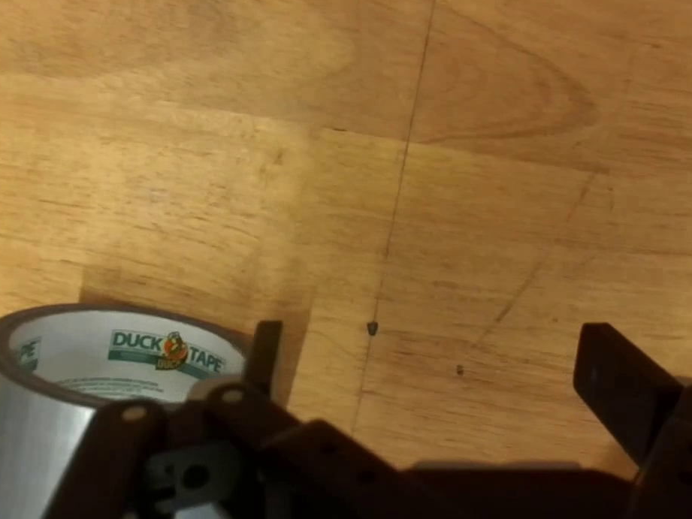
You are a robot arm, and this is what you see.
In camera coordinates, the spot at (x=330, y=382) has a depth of 9.4 inches.
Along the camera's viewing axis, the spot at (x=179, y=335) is 8.6 inches out.
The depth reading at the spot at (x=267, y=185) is 8.8 inches.
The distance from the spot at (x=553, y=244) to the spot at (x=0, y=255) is 9.0 inches.
